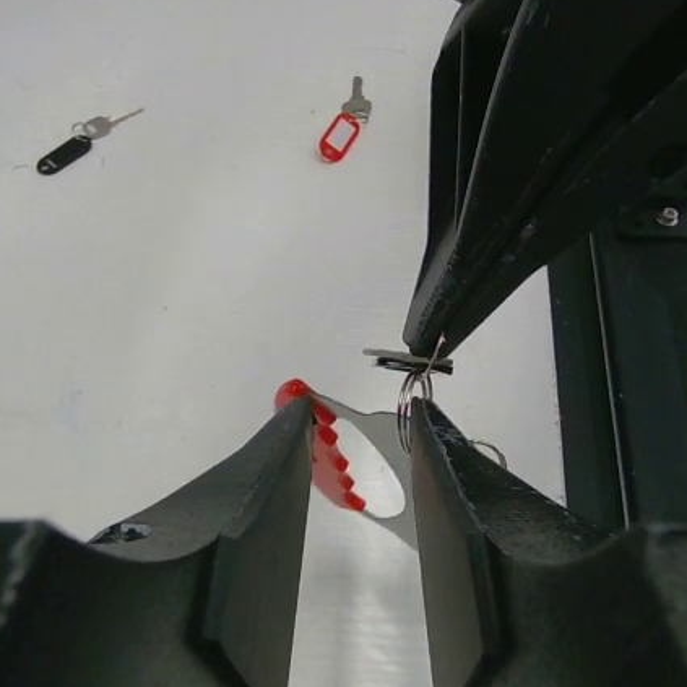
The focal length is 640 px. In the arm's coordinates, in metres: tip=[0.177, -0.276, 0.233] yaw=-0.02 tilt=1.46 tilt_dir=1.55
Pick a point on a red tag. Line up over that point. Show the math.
Red tag: at (346, 127)
Spot straight below the gripper: (381, 599)
Offset right in the picture: about -0.022 m
Offset up in the picture: about 0.350 m
Picture right, in the arm's axes = (cos(yaw), sin(yaw)) = (cos(-0.02), sin(-0.02)) = (1.000, -0.020)
Picture up, in the arm's axes = (-sin(yaw), cos(yaw)) = (0.020, 1.000)
Move = offset right * picture right + offset up * picture up = -0.022 * (1.000, -0.020) + 0.350 * (0.020, 1.000) = (-0.015, 0.350) m
New position = tip + move = (0.177, -0.276) + (-0.015, 0.350) = (0.162, 0.074) m
Length of the move = sqrt((-0.015)^2 + 0.350^2) = 0.350 m
Already lined up (within 0.02 m)? 0.350 >= 0.02, so no
